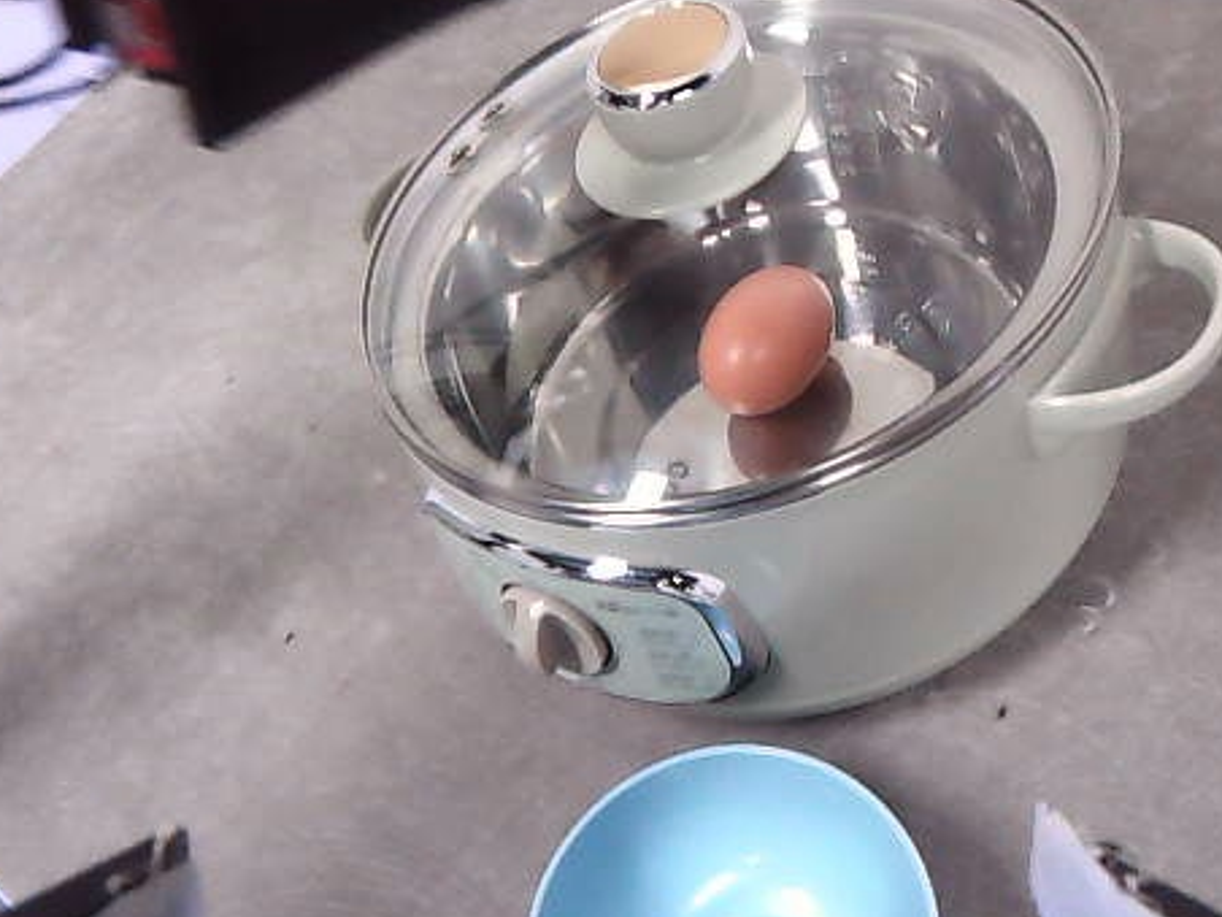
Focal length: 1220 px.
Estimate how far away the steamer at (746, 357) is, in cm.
36.1
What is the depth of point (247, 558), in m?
0.567
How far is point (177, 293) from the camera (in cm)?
69.8
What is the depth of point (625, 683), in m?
0.390
